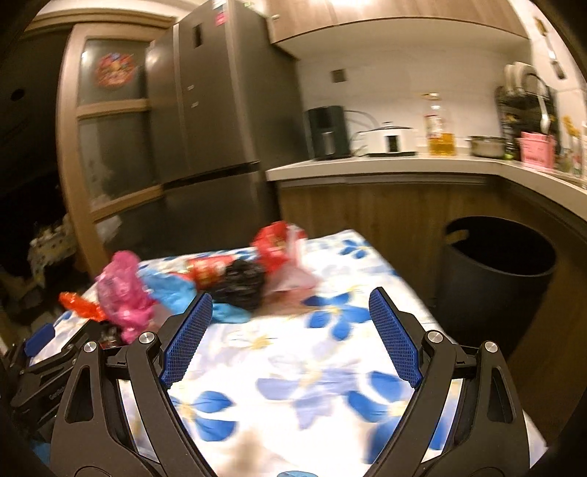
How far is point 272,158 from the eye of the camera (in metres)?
1.015

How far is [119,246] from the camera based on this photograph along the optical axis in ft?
3.395

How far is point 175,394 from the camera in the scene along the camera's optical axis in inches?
6.75

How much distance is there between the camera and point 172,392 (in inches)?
6.83

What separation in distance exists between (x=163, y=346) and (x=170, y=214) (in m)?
1.383

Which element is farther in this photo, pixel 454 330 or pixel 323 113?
pixel 323 113

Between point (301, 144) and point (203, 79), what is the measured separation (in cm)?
70.7

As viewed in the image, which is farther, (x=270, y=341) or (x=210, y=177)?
(x=210, y=177)

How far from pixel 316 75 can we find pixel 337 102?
0.804 feet

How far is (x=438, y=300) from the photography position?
0.290 metres

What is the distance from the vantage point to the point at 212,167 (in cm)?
94.8

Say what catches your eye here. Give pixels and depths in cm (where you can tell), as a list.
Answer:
- cabinets (385,209): 82.3 cm
- black bin (495,272)

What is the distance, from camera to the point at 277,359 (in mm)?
219

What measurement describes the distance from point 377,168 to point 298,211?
401 mm

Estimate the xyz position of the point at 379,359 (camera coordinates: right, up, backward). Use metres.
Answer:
(0.094, -0.133, -0.197)

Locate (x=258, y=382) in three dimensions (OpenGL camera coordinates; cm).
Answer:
(-3.3, -15.3, -19.2)

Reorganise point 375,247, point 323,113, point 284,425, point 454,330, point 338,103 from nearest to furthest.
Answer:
point 284,425 < point 454,330 < point 375,247 < point 323,113 < point 338,103

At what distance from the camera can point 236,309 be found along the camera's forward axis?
0.929 feet
